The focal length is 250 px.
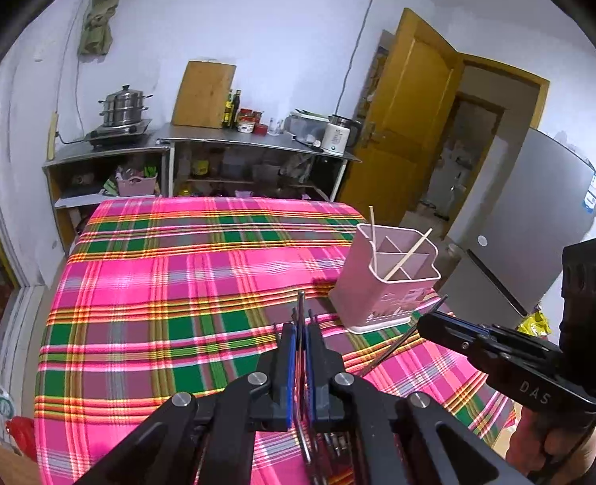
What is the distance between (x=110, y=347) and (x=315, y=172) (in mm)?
1780

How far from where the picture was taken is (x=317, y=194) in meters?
1.760

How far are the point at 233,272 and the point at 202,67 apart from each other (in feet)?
4.721

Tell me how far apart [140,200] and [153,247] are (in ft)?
0.709

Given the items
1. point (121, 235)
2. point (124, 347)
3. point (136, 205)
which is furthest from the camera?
point (136, 205)

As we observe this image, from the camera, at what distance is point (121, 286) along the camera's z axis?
0.997 ft

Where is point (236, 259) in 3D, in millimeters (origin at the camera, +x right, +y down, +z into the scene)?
(-110, 30, 430)

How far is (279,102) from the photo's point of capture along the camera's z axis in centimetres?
149.4

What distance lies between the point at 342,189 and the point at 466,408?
1588mm

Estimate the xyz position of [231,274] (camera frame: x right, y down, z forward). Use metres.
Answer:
(-0.111, 0.053, 0.395)

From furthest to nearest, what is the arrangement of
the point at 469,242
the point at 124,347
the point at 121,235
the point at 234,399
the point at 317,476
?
1. the point at 469,242
2. the point at 121,235
3. the point at 124,347
4. the point at 317,476
5. the point at 234,399

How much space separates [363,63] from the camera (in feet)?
4.848

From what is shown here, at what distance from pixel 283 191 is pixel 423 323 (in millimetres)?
1459

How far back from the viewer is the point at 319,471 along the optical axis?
0.174 m

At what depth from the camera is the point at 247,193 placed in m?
1.574

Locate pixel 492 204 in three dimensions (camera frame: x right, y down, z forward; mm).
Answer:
(2293, -517, 2205)

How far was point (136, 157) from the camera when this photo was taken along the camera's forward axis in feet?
3.289

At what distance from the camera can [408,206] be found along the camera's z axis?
213.9 centimetres

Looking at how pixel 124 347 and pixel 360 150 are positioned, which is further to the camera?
pixel 360 150

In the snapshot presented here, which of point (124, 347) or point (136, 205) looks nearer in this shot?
point (124, 347)

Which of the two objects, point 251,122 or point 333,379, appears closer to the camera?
point 333,379

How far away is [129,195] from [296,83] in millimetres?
1269

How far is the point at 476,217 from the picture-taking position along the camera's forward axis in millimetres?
2432
